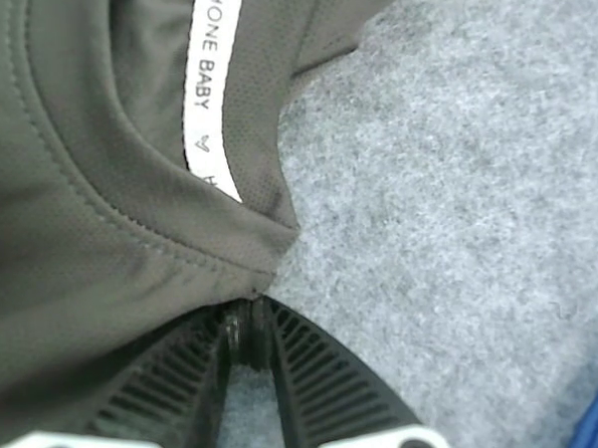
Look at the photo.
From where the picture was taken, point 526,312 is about 0.123 m away.
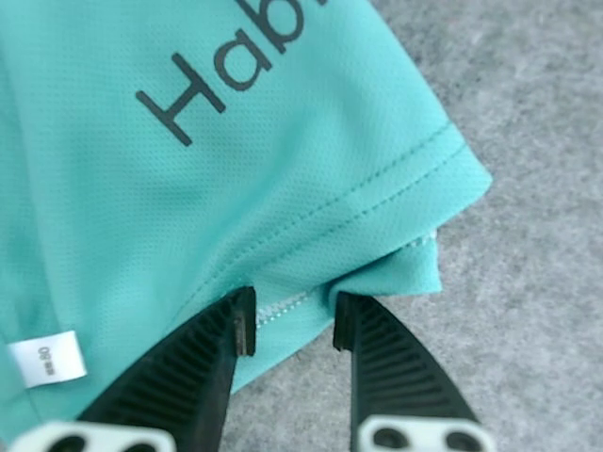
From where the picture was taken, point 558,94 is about 0.117 m away.
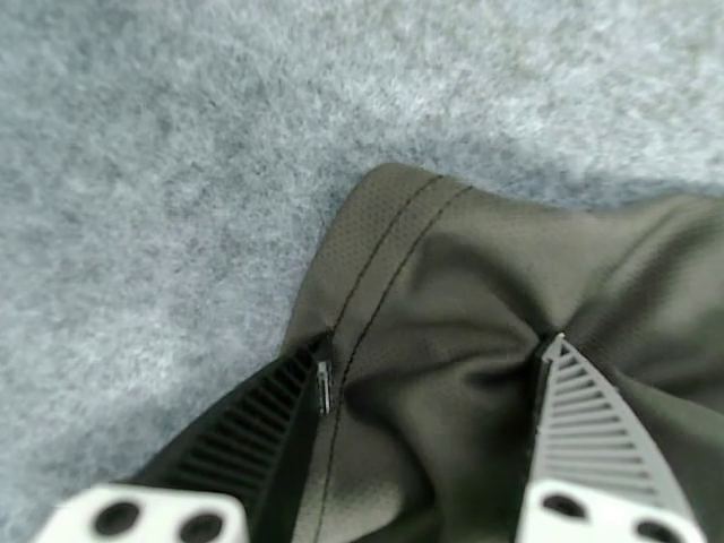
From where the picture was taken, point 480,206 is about 0.116 m away.
